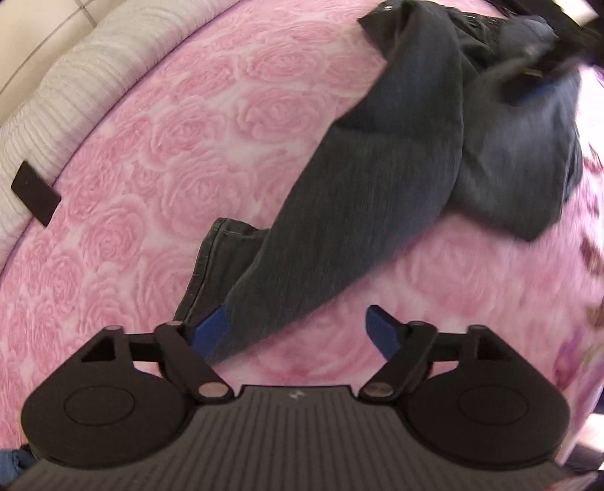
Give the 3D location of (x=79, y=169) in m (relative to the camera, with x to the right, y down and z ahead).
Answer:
(-0.418, -0.151, 0.398)

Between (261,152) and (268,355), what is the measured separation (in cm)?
20.8

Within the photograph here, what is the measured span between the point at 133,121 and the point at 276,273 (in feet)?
1.31

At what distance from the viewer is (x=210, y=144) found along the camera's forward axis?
31.4cm

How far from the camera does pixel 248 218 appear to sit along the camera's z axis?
0.885ft

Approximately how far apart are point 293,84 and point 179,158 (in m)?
0.17

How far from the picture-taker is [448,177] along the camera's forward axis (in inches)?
8.42

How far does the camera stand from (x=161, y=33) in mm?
402

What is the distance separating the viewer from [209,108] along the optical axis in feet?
1.12

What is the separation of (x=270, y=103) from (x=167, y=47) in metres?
0.38

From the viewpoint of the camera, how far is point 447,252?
223 millimetres

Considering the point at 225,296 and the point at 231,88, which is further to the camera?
the point at 231,88

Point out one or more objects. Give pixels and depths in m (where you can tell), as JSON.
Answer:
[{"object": "small dark tag", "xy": [36, 198]}, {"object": "pink rose-patterned blanket", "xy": [158, 150], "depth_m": 0.338}, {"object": "white ribbed cover", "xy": [76, 87]}]

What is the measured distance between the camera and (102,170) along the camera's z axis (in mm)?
372

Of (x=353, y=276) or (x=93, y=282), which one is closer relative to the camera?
(x=353, y=276)

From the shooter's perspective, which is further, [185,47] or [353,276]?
[185,47]

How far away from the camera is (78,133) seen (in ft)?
1.33

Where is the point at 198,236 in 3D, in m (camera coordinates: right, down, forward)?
(-0.103, -0.013, 0.275)
